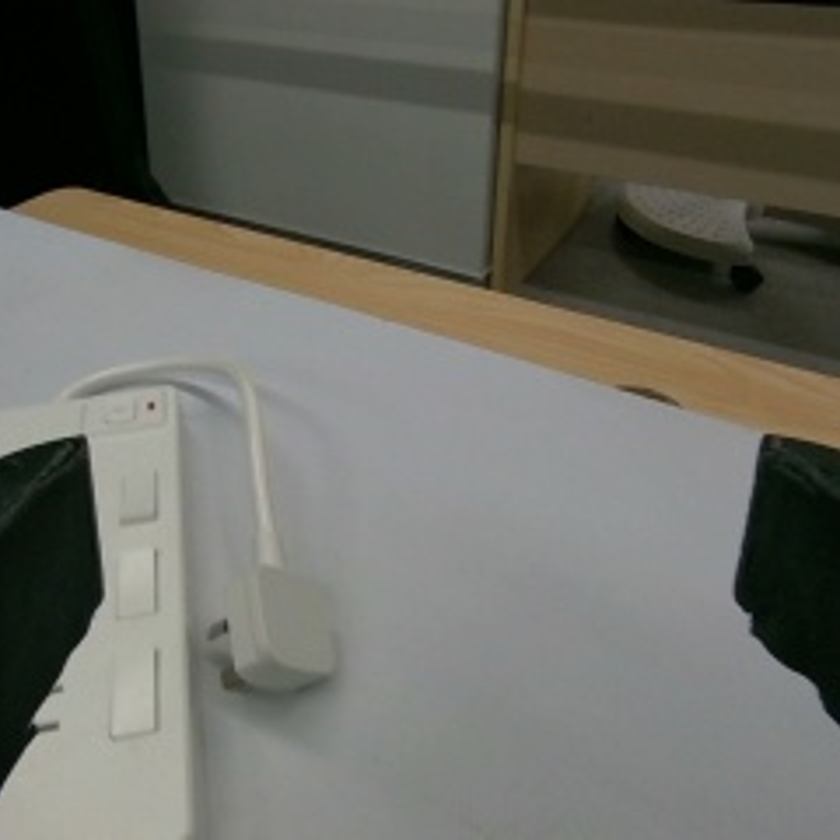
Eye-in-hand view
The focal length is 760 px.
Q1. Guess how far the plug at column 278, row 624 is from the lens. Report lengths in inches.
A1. around 9.5 inches

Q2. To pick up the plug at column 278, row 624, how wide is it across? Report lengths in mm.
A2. around 41 millimetres

